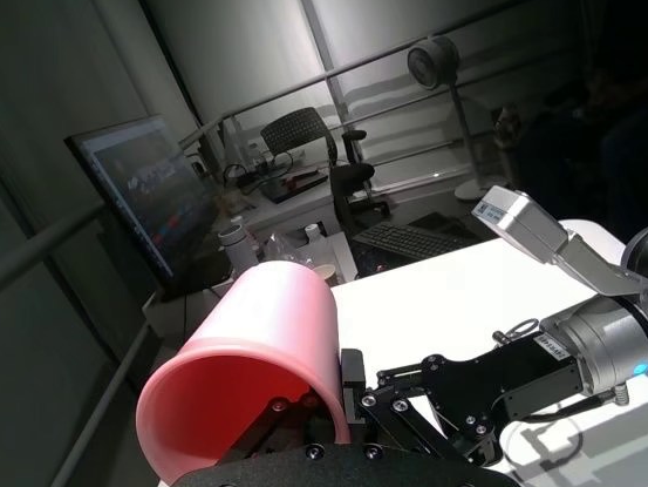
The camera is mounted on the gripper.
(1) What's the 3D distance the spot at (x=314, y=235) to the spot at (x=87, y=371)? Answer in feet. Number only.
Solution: 2.4
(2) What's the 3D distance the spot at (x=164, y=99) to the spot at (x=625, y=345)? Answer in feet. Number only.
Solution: 9.5
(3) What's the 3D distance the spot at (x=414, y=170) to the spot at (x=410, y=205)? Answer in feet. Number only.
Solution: 1.0
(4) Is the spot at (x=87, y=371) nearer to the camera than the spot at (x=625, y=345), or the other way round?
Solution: spot at (x=625, y=345)
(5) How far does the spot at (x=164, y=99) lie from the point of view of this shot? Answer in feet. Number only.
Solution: 9.1
